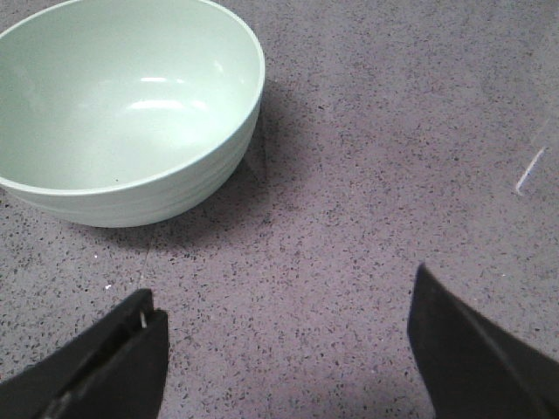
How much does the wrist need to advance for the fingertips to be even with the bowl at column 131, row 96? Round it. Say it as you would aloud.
Twenty-eight centimetres
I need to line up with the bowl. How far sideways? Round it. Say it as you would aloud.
Left: thirteen centimetres
